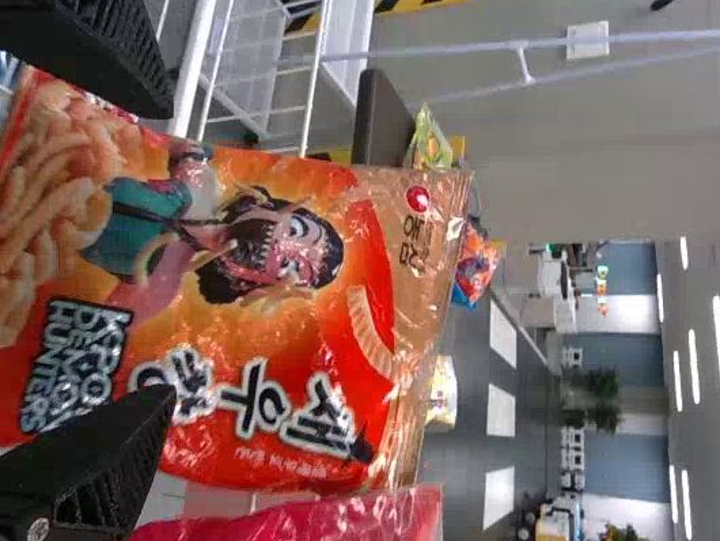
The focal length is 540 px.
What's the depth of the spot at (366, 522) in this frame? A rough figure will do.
21 cm.
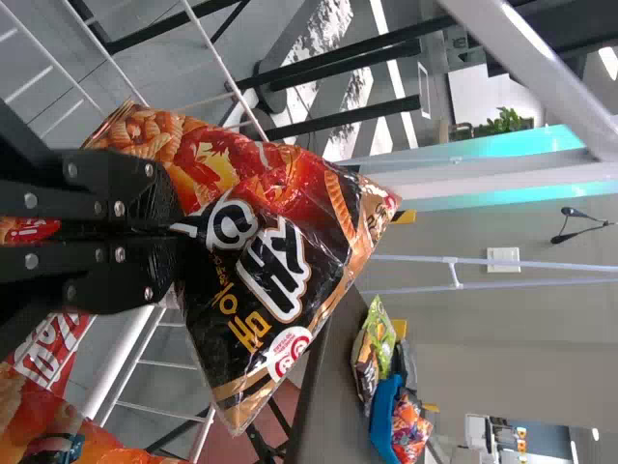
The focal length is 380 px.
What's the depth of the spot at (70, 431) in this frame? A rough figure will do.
16 cm.
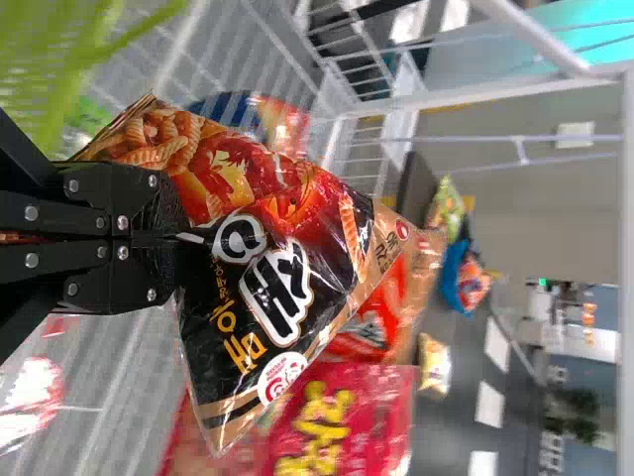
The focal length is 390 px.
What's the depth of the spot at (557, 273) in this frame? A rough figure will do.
198 cm.
